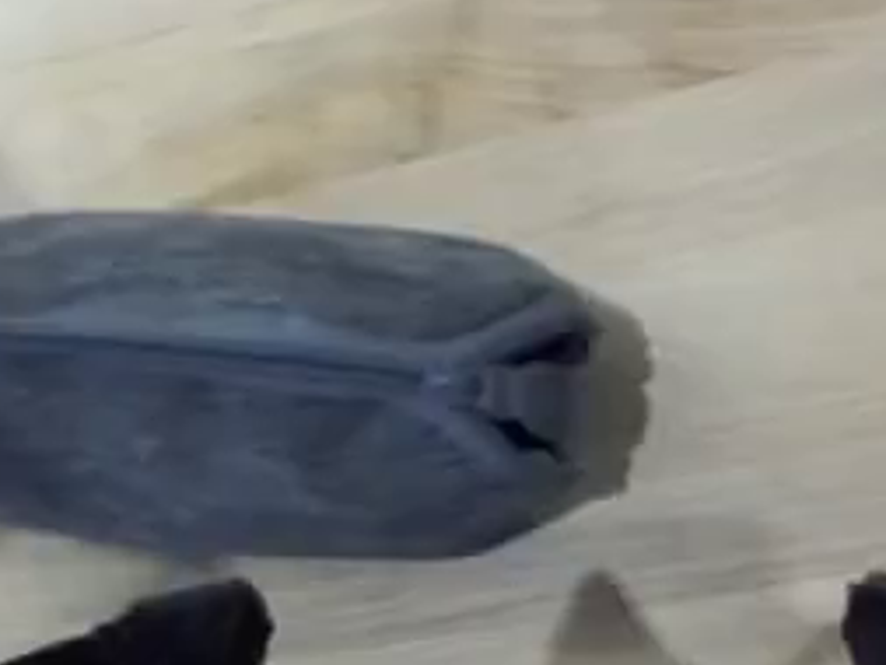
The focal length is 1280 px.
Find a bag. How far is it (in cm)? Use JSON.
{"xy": [169, 383], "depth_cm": 29.2}
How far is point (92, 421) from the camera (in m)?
0.31
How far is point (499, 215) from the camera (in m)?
0.36
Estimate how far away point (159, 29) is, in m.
0.39
